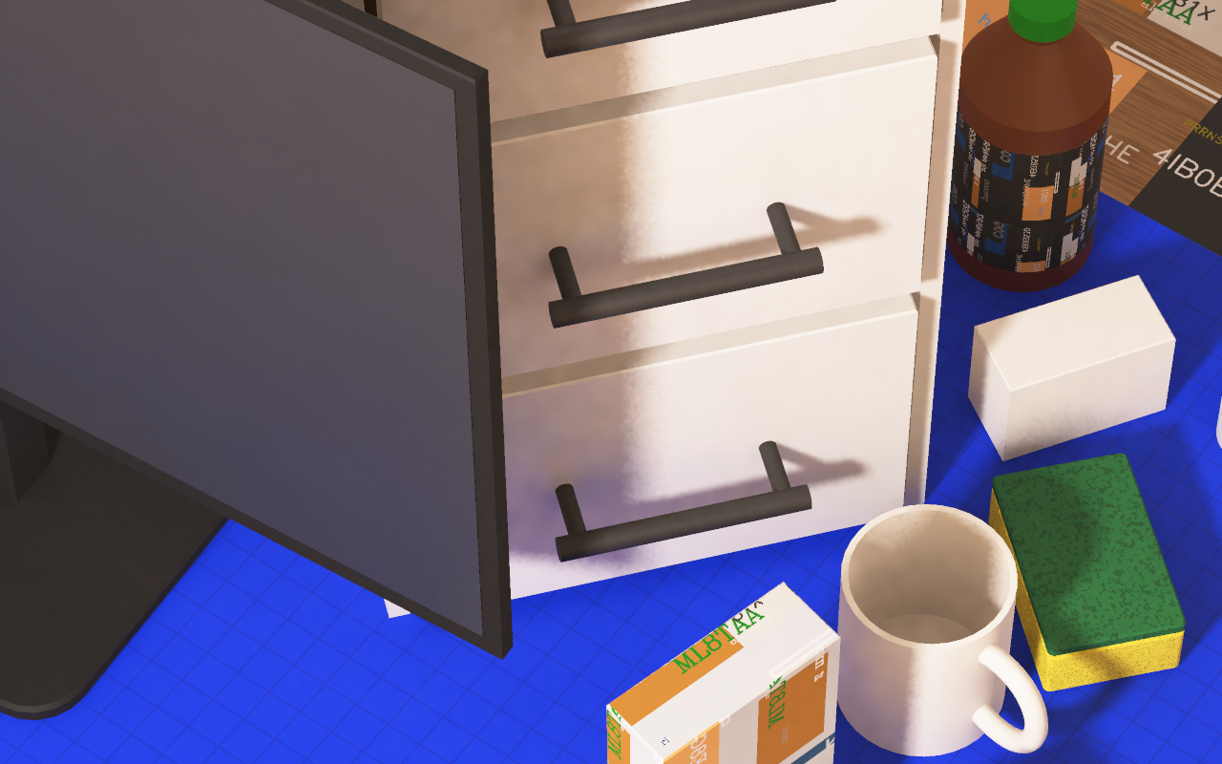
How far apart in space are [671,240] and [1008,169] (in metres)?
0.273

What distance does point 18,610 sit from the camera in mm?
2007

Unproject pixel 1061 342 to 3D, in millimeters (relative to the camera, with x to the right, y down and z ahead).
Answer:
(201, -18, 2037)

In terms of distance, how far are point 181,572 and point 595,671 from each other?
191mm

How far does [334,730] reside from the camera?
77.97 inches

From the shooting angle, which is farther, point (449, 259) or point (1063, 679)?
point (1063, 679)

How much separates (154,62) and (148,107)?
0.098ft

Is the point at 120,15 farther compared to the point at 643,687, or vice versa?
the point at 643,687

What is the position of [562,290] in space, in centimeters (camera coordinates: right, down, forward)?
(-1.9, -3.6, 180.7)

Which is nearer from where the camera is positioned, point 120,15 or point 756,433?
point 120,15

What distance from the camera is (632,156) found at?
5.855ft

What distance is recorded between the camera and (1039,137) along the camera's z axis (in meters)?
2.033

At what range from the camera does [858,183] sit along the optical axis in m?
1.835

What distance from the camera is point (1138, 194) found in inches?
121.91

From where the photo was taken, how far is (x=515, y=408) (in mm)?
1896

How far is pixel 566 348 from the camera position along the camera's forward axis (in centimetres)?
187.2

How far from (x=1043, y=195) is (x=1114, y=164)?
1059 mm

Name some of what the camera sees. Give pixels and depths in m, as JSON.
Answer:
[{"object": "mug", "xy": [932, 602], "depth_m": 2.002}, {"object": "bottle", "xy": [1028, 147], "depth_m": 2.039}]
